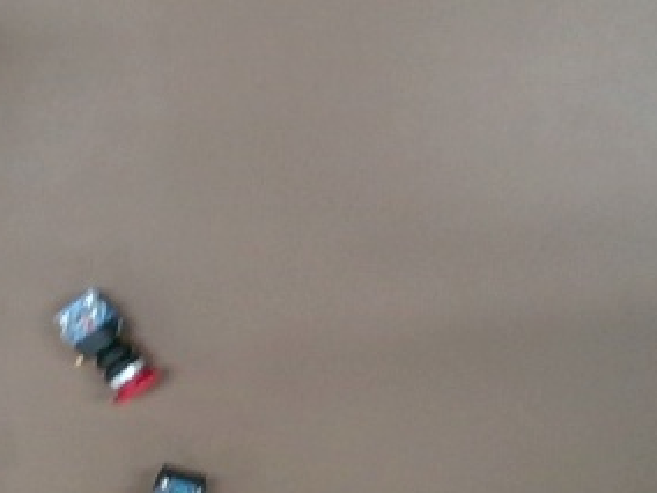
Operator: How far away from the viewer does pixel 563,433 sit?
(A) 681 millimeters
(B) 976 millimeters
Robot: A
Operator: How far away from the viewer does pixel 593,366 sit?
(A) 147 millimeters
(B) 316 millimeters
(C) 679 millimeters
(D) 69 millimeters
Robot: C
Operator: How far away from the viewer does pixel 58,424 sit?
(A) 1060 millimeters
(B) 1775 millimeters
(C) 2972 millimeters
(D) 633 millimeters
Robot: D
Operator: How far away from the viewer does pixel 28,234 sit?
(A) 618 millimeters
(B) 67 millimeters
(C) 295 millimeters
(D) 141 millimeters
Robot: A
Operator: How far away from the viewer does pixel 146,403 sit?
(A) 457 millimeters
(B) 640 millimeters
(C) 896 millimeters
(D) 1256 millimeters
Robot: B
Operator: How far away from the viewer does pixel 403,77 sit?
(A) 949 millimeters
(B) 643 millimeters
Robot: B
